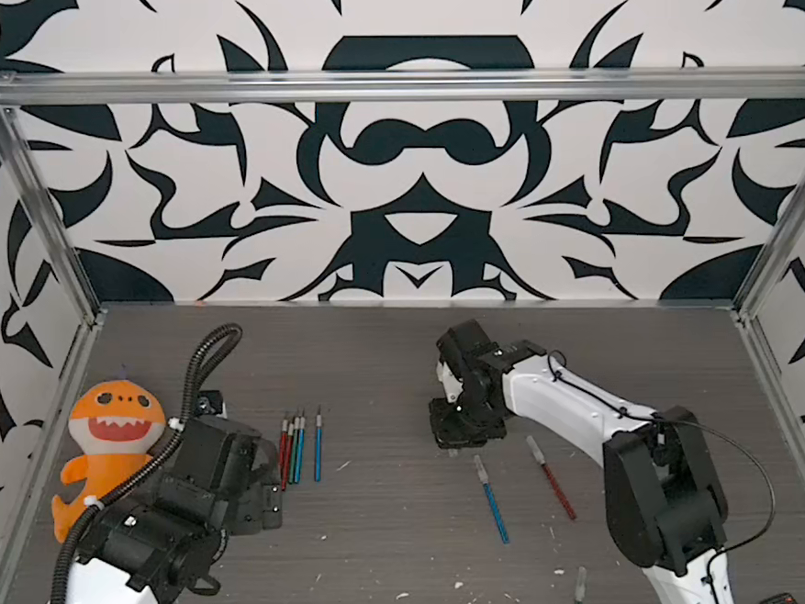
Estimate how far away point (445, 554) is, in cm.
93.5
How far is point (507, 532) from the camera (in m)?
0.966
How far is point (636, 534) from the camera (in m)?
0.626
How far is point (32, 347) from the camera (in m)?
1.108
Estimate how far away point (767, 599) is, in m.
0.892
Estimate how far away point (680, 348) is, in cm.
120.7
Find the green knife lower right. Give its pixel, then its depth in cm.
(580, 590), 90.2 cm
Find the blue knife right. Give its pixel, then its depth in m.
(497, 514), 0.986 m
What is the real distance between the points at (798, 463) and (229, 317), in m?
0.958
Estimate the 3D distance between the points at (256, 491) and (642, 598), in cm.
39.4
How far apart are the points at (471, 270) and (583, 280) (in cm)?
19.9
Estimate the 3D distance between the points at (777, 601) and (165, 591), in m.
0.772
